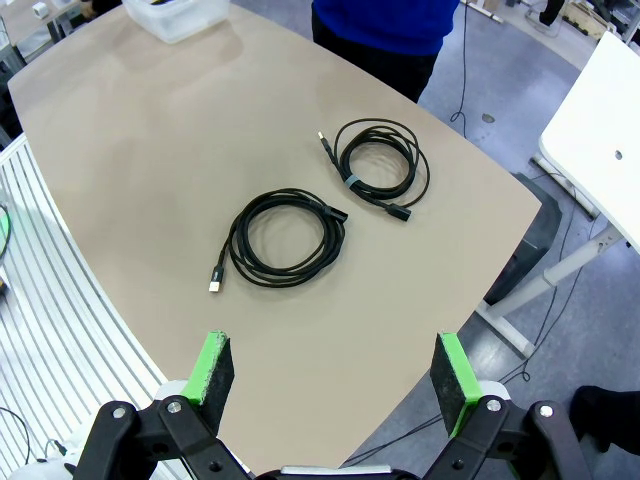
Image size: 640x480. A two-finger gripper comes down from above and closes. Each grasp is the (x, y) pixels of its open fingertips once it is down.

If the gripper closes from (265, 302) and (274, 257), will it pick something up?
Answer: Yes

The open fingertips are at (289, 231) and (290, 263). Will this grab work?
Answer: No

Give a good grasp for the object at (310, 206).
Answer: [[282, 262], [282, 297]]

